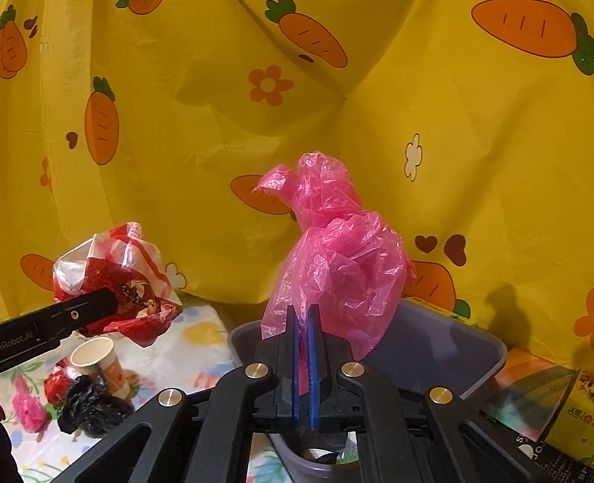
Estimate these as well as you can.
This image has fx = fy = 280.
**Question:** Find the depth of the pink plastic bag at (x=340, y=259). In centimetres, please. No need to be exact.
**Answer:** 12 centimetres

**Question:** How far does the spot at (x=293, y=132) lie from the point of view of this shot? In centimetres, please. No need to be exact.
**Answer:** 52 centimetres

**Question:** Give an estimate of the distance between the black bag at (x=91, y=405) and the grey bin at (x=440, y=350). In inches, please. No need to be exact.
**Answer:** 17 inches

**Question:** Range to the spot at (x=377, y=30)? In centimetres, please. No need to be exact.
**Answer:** 33 centimetres

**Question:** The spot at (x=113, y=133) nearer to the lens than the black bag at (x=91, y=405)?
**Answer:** no

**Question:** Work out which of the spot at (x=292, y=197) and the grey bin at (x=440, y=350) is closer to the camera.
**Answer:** the spot at (x=292, y=197)

